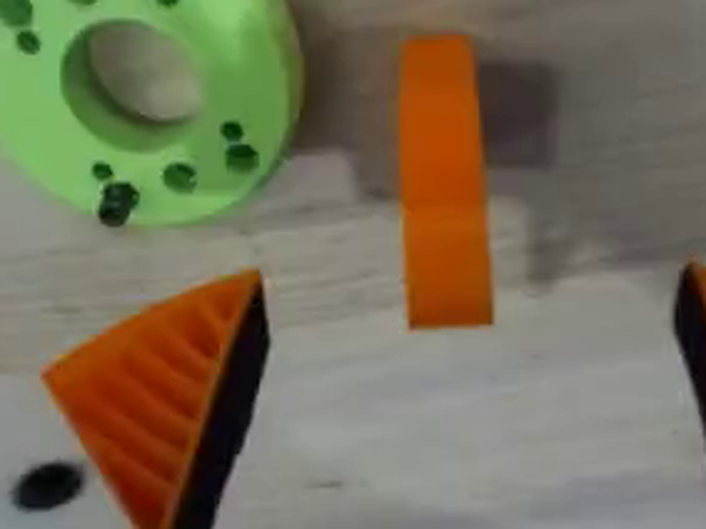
<question>Checking: how far is the spot at pixel 66,303 from my camera right now?
1. 18.4 centimeters 2. 55.2 centimeters 3. 31.9 centimeters</question>
<answer>3. 31.9 centimeters</answer>
<question>How far into the scene is the spot at pixel 293,13, counting from the camera?
1. 56.6 centimeters 2. 5.5 centimeters 3. 26.1 centimeters 4. 12.0 centimeters</question>
<answer>3. 26.1 centimeters</answer>
<question>Identify the one closer to the camera: the spot at pixel 208,178 or the spot at pixel 18,308.
1. the spot at pixel 208,178 2. the spot at pixel 18,308</question>
<answer>1. the spot at pixel 208,178</answer>
